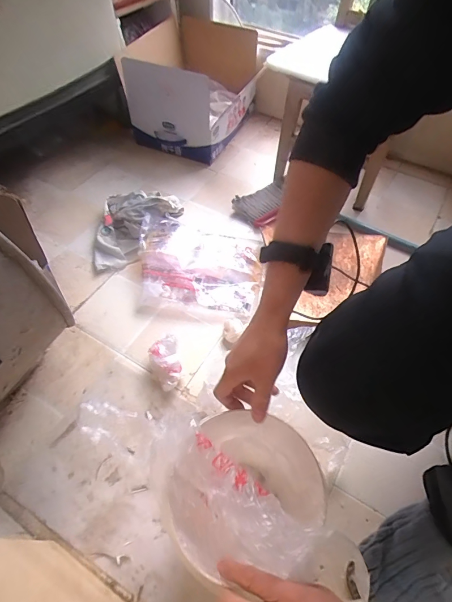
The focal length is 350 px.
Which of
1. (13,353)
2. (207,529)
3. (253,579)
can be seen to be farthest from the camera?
(13,353)

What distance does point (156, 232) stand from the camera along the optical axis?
32.89 inches

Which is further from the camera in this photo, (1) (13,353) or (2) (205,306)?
(2) (205,306)

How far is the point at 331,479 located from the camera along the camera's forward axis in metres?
0.58

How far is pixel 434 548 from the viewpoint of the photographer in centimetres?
47.9

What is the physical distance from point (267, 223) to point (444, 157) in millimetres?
593

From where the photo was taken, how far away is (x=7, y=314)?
40.2 cm

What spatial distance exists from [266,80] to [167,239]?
75.4cm

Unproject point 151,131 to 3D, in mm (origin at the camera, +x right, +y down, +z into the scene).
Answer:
(-217, -493, 1029)

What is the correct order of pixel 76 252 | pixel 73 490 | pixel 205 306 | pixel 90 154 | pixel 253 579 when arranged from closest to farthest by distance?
pixel 253 579 < pixel 73 490 < pixel 205 306 < pixel 76 252 < pixel 90 154

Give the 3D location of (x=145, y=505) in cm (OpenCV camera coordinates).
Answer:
(-12.7, 32.3, 55.9)

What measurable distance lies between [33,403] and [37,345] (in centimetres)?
22.7

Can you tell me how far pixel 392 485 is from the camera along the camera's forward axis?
574 mm

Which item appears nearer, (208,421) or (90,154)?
(208,421)

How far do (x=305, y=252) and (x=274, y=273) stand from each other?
43mm

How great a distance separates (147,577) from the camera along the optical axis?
505 mm

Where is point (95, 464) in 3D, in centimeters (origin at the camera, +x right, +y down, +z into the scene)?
(-21.6, 27.2, 58.6)

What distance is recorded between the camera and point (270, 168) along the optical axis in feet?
3.55

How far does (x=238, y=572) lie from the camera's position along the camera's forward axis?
1.121ft

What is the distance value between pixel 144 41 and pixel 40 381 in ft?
3.17

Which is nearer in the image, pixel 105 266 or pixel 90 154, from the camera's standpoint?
pixel 105 266

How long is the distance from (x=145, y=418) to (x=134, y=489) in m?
0.11

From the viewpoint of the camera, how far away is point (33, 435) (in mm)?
615
